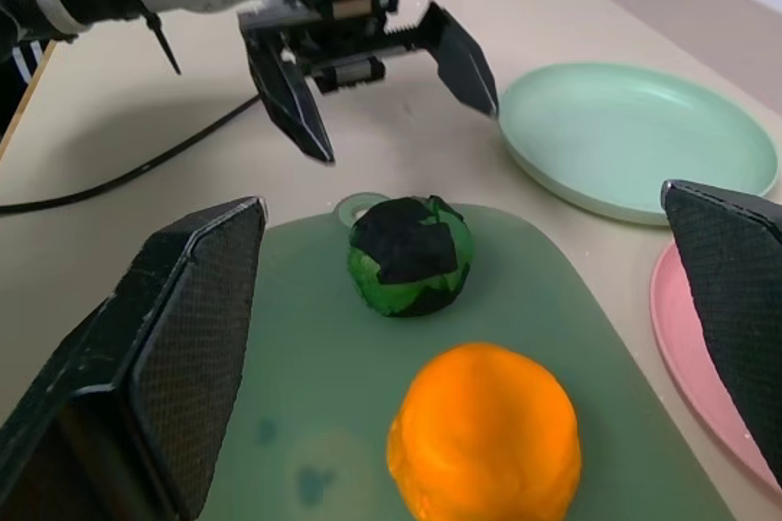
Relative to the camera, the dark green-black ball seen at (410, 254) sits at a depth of 10.5 in.
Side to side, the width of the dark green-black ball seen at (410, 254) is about 2.4 in.
